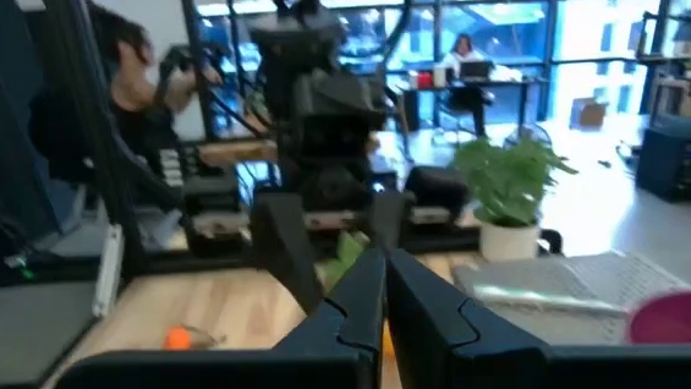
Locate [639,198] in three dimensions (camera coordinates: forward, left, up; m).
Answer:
(3.017, -2.272, -0.033)

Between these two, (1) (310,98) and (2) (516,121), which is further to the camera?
(2) (516,121)

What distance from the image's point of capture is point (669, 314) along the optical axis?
0.831 ft

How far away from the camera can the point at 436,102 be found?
14.396ft

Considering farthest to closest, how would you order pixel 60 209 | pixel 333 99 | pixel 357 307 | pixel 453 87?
pixel 453 87
pixel 60 209
pixel 333 99
pixel 357 307

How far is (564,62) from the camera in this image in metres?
4.244

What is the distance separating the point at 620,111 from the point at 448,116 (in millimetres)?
1929

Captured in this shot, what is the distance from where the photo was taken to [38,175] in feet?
9.397

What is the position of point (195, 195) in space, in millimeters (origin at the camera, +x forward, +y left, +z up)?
(229, 86, 0)

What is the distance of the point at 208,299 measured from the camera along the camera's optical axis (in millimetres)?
656

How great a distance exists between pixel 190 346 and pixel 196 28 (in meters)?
1.509

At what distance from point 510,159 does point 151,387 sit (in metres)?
0.642

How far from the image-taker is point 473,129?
14.249ft

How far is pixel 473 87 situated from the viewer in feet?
13.746

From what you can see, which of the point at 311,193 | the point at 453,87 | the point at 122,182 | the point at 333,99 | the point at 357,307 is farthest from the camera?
the point at 453,87

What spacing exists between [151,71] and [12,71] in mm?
1672

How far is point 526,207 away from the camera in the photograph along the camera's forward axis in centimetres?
57.2

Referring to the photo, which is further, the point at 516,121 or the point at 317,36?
the point at 516,121

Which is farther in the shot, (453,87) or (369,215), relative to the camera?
(453,87)

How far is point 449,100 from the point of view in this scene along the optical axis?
4.293 metres

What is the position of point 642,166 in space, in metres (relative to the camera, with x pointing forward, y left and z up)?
(3.086, -2.351, 0.218)

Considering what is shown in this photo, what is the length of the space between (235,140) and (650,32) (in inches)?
172.49

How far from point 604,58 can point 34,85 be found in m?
5.193
